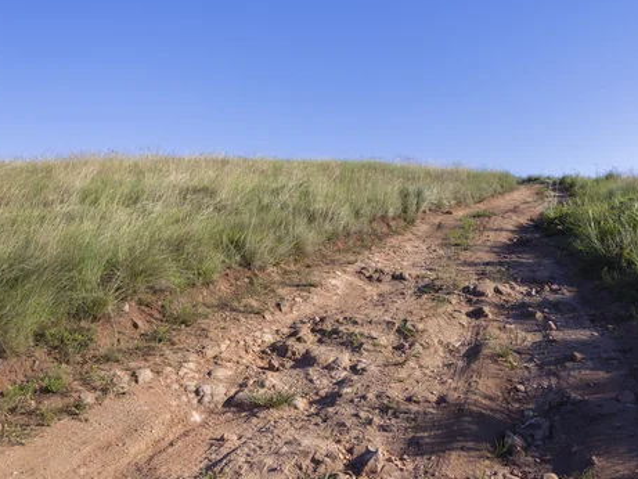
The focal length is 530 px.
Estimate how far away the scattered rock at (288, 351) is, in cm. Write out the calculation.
Edges: (272, 346), (304, 352)
Actual size ~ 24.9 cm
Size in pixels = sqrt((304 - 272)**2 + (352 - 346)**2) = 33 px
Depth = focal length * actual size / size in pixels = 530 * 24.9 / 33 = 399.9 cm
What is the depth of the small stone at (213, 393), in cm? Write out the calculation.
Edges: (196, 391), (226, 391)
Actual size ~ 19.4 cm
Size in pixels = 226 - 196 = 30 px
Depth = focal length * actual size / size in pixels = 530 * 19.4 / 30 = 342.7 cm
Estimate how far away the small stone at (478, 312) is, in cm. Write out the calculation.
Edges: (465, 314), (491, 311)
Actual size ~ 23.3 cm
Size in pixels = sqrt((491 - 465)**2 + (314 - 311)**2) = 26 px
Depth = focal length * actual size / size in pixels = 530 * 23.3 / 26 = 475.0 cm
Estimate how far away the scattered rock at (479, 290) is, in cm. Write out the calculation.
Edges: (462, 288), (496, 288)
Actual size ~ 34.9 cm
Size in pixels = 496 - 462 = 34 px
Depth = focal length * actual size / size in pixels = 530 * 34.9 / 34 = 544.0 cm
